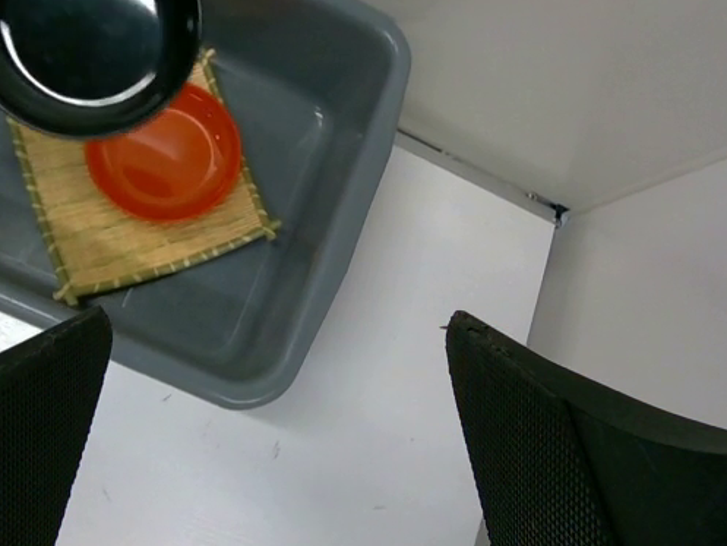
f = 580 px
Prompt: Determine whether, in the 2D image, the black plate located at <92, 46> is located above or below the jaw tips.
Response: In the 2D image, the black plate located at <92, 46> is above the jaw tips.

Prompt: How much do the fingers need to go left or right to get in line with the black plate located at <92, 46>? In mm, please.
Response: I'd say 132mm left.

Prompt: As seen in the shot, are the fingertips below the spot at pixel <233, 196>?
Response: Yes.

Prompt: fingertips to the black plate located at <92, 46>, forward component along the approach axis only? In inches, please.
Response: Estimated 10.2in.

